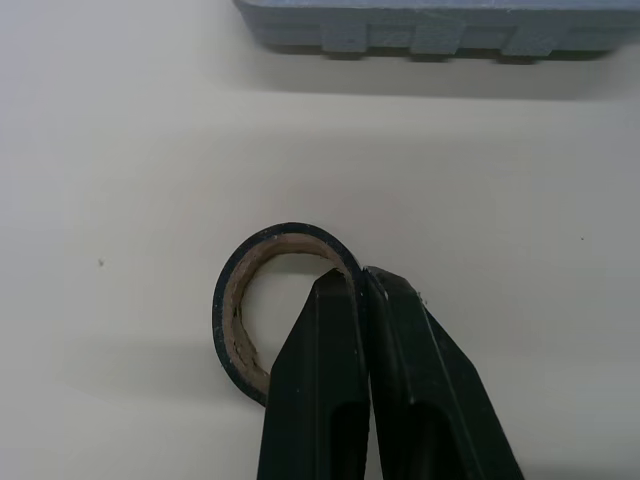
Going straight from the tape roll at 232,311 to the tool case at 420,29 covers 8.7 cm.
The depth of the tape roll at 232,311 is 9.2 cm.
Looking through the camera, pixel 459,365 is about 6.4 cm away.
Between pixel 383,233 and pixel 459,365, the distance is 4.7 cm.
The range from the camera to the tool case at 420,29 is 10.4 cm.
The z-distance from the camera to pixel 383,233 is 10.4 cm.
